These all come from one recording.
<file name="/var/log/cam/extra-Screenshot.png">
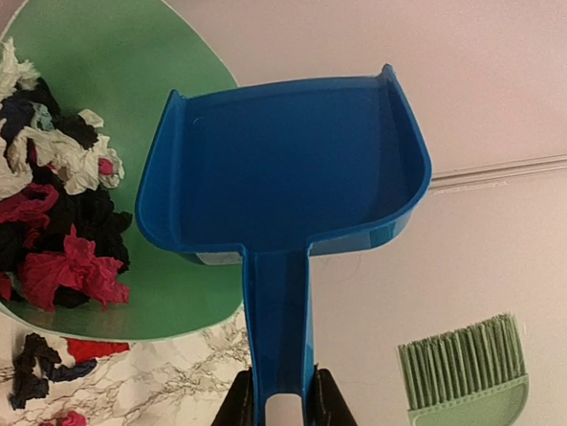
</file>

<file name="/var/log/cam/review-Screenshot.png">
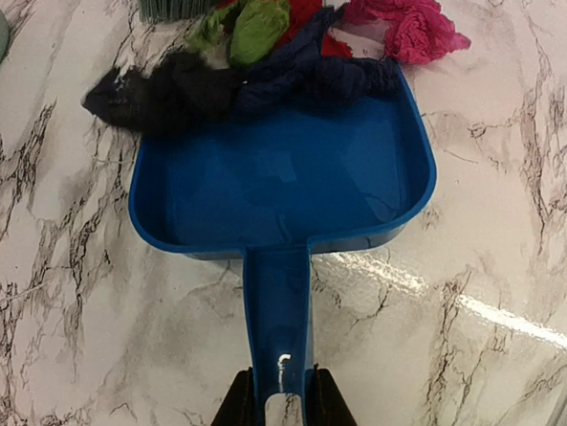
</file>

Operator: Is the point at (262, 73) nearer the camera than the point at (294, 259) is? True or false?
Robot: False.
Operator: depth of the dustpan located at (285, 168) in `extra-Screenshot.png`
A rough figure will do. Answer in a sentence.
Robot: I'd estimate 131mm.
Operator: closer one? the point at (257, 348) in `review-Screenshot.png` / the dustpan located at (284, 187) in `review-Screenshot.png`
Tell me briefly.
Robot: Going with the point at (257, 348) in `review-Screenshot.png`.
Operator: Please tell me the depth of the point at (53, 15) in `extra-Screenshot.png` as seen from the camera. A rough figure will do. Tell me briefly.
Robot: Close to 144mm.
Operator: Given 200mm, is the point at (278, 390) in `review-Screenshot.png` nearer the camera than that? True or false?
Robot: True.
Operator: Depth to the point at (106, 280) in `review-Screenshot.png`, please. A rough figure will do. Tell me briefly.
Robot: About 153mm.
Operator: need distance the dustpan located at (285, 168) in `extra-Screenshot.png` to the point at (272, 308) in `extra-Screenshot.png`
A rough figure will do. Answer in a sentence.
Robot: My estimate is 62mm.
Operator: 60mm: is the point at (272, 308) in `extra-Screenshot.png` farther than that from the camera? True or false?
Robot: True.
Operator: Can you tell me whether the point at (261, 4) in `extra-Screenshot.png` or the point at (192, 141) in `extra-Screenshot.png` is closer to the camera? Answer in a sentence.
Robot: I'd say the point at (192, 141) in `extra-Screenshot.png`.
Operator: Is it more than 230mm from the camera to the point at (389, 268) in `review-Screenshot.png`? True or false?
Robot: False.
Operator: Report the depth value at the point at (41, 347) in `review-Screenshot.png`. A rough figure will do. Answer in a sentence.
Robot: Its depth is about 149mm.
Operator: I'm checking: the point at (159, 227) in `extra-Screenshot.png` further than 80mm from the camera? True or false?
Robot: True.
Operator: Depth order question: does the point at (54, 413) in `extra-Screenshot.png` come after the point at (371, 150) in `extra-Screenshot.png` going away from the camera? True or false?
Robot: True.
